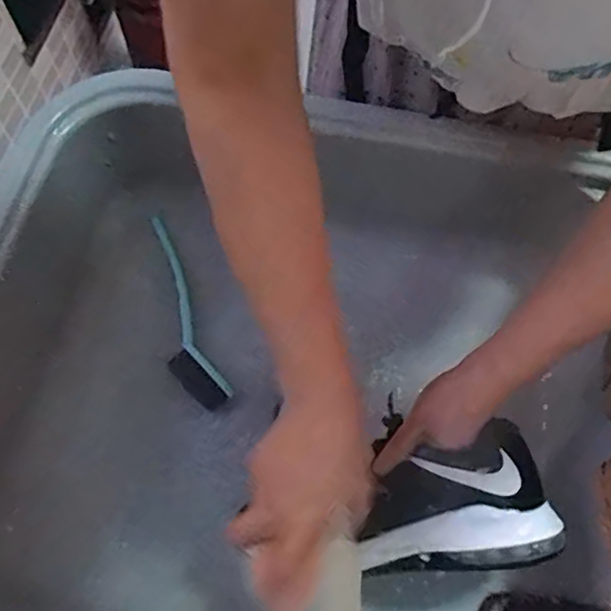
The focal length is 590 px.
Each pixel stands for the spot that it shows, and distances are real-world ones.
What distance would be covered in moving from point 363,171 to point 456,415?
261 mm

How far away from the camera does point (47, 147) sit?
1.715ft

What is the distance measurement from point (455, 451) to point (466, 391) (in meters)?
0.049

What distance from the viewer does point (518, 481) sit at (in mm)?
447

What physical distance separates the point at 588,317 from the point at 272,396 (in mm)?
348

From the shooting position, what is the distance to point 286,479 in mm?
411

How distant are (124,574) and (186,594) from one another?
0.192ft

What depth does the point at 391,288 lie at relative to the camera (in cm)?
65.6

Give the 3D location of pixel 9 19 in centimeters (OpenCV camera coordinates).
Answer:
(-53.8, -52.0, 107.1)

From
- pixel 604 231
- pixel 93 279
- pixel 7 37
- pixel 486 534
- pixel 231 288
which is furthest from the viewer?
pixel 7 37

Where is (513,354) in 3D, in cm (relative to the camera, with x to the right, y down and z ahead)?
(15.3, 3.6, 43.4)

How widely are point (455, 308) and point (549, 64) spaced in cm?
37.0

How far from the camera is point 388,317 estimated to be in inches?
26.02

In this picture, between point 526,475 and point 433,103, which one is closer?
point 526,475

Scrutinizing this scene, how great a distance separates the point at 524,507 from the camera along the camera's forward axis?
17.48 inches

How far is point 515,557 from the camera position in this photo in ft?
1.441

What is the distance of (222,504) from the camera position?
578 millimetres

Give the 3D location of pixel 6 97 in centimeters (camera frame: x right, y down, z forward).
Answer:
(-55.8, -38.9, 110.1)

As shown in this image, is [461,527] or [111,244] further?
[111,244]

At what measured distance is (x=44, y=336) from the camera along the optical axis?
550 mm

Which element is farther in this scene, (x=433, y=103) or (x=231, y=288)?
(x=231, y=288)

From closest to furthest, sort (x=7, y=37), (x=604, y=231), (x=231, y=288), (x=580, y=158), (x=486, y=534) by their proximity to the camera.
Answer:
(x=604, y=231) → (x=486, y=534) → (x=580, y=158) → (x=231, y=288) → (x=7, y=37)

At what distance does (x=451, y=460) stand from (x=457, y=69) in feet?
0.925
